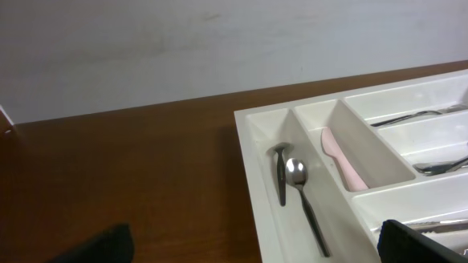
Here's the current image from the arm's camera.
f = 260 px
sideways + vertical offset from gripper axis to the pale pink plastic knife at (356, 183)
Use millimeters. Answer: 124 right, then 117 down
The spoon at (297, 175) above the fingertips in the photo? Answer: Yes
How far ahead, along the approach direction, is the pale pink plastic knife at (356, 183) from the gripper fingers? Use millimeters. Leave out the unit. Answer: 202
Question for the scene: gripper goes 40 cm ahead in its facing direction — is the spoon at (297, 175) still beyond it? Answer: No
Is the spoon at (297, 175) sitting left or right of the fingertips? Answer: right
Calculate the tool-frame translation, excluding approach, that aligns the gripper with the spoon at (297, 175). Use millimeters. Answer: 51 right, then 111 down
